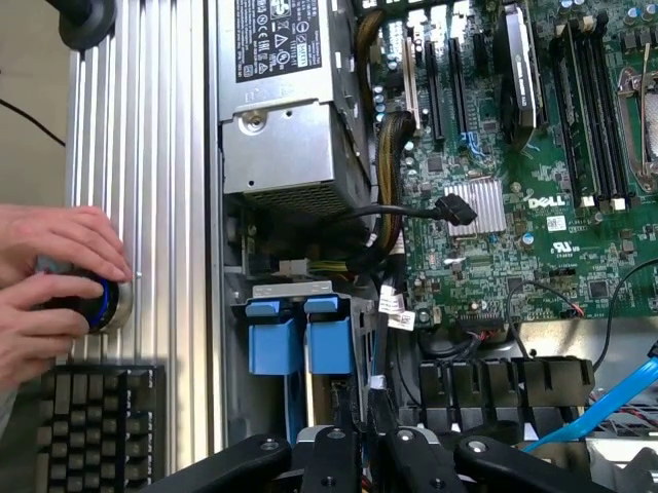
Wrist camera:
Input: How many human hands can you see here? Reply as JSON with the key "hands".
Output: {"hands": 2}
Input: What depth does the camera see pixel x=190, y=22 at? Use a full sentence.
Output: The image puts pixel x=190, y=22 at a depth of 45.4 centimeters.
Input: How far is the round knob near x=103, y=306 from where the picture was taken? Use a full sentence.
Output: The range from the camera to the round knob near x=103, y=306 is 39.6 centimeters.
Input: What's the extra depth of pixel x=567, y=282 beyond pixel x=424, y=215? Use a full sentence.
Output: Relative to pixel x=424, y=215, pixel x=567, y=282 is further back by 5.2 centimeters.
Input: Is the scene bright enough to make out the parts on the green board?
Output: Yes, it's well lit
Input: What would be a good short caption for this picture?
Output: Robot gripper over an open Dell computer
Input: I'd like the distance from the camera to the black keyboard near x=92, y=422. Use a full sentence.
Output: The range from the camera to the black keyboard near x=92, y=422 is 37.3 centimeters.
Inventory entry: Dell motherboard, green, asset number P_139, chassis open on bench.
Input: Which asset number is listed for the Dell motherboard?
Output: The Dell motherboard is listed under asset number P_139.
